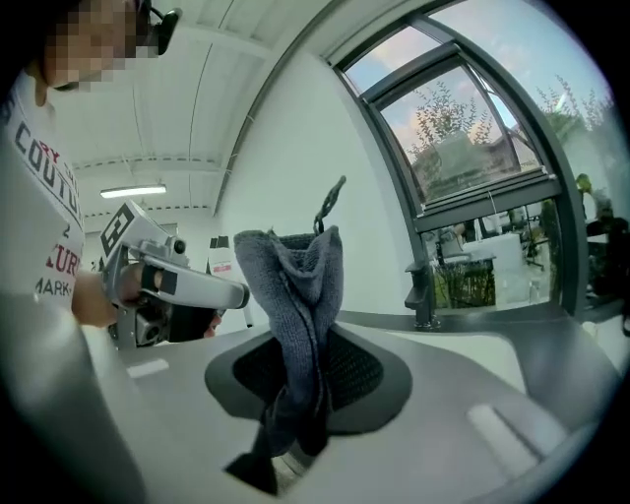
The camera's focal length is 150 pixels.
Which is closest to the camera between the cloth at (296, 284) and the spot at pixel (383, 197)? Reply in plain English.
Looks like the cloth at (296, 284).
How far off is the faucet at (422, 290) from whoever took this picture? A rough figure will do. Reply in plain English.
About 12 in from the camera.
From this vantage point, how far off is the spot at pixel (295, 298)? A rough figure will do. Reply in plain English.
3 in or so.
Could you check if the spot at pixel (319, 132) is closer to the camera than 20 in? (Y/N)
N
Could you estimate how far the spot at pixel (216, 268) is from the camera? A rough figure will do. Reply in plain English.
I'd say 58 in.
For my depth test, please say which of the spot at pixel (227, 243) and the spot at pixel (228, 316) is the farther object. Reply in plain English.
The spot at pixel (227, 243) is deeper.
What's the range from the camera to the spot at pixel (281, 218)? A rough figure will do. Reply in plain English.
I'd estimate 41 in.
